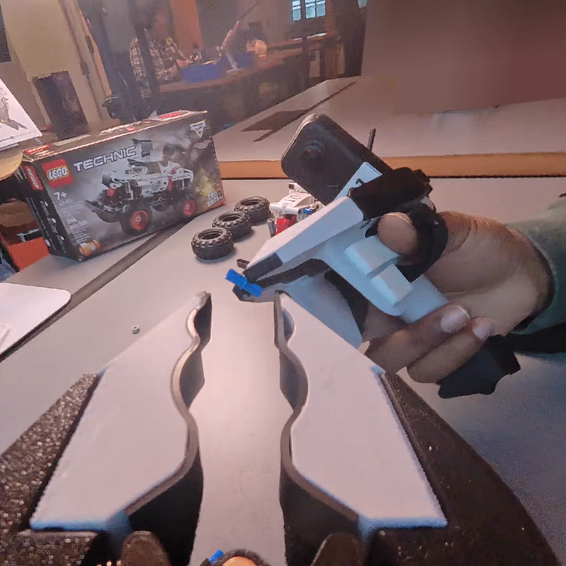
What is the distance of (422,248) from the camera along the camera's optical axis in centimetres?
19.2

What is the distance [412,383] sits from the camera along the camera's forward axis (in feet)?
0.956

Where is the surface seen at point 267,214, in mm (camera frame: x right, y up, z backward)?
(-28, 97, -598)

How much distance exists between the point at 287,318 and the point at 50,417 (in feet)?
0.238

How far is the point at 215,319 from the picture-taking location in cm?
38.9

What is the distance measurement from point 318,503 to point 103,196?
1.866 ft

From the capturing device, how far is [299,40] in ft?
15.643

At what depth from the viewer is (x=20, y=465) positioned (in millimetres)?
64

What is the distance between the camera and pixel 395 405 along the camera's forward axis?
8.6cm

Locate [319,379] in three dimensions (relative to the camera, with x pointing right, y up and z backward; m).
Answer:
(0.008, -0.025, -0.093)

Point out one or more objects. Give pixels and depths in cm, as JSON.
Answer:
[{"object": "desk", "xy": [564, 475], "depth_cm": 21.9}]

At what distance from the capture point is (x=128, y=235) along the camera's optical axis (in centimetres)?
58.1

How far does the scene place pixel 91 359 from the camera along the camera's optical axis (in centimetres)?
34.9

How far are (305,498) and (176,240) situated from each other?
1.791 ft
